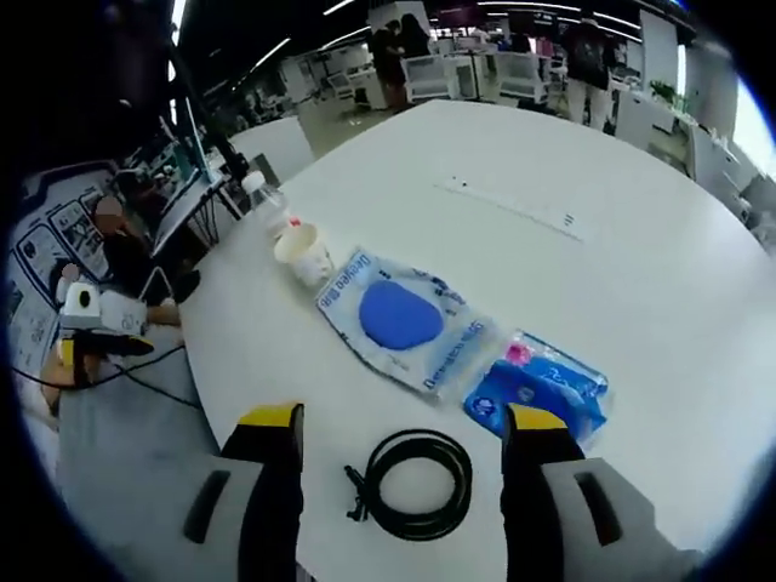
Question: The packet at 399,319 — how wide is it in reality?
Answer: 13.7 cm

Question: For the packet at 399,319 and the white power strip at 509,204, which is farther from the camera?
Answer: the white power strip

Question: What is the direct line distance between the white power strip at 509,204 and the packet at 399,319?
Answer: 27.0 cm

